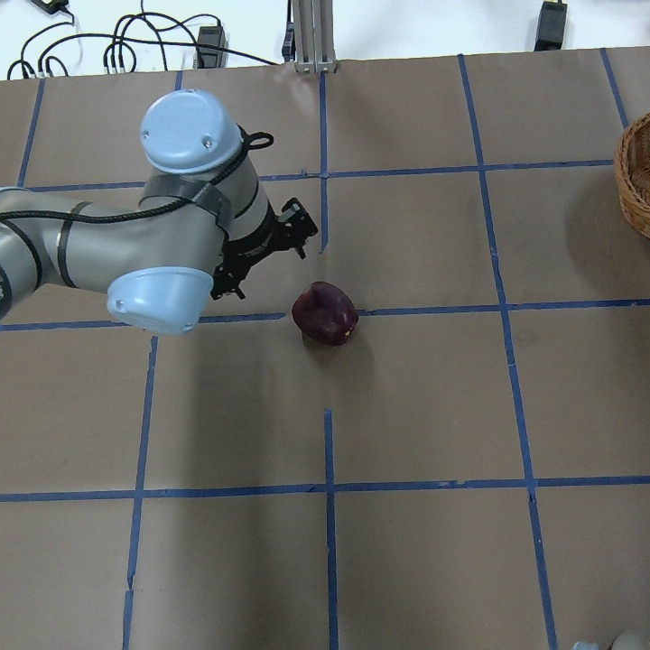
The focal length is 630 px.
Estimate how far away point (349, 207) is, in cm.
95.4
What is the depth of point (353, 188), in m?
0.968
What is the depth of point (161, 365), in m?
0.869
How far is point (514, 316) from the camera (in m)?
0.868
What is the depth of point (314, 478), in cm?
79.4
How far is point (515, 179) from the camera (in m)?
0.956
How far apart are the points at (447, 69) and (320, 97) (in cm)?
21.8
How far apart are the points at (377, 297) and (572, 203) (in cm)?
33.1
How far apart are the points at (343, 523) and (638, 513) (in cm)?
35.3
